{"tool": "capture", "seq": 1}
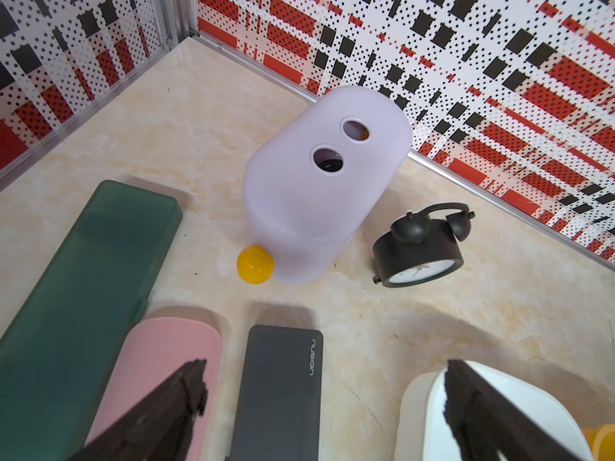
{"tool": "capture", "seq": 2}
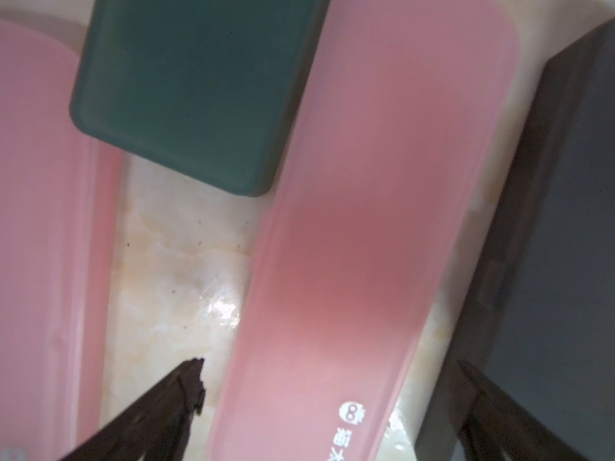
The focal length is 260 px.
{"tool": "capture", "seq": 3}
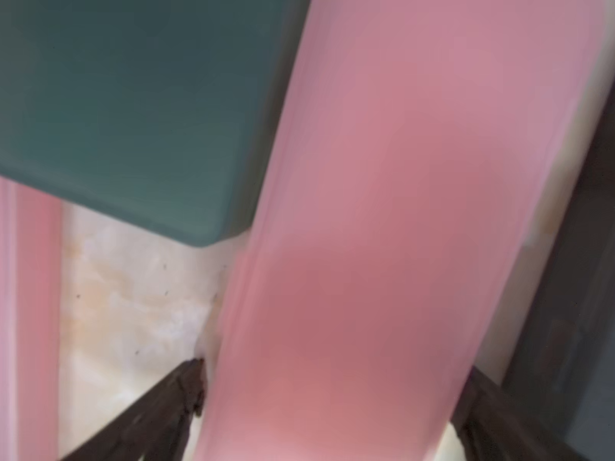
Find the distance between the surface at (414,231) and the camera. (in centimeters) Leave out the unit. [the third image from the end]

23

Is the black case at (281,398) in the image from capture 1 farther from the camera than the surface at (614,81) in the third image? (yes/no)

yes

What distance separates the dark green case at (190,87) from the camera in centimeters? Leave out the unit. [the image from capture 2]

9

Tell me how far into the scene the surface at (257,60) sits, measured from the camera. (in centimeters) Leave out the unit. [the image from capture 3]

6

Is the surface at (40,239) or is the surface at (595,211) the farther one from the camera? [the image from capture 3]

surface at (40,239)

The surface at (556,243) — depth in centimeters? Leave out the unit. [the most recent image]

8

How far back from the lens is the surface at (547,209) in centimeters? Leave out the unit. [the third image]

8

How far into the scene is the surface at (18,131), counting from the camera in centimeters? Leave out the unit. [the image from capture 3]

7

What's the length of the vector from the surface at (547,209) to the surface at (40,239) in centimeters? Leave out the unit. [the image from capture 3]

17

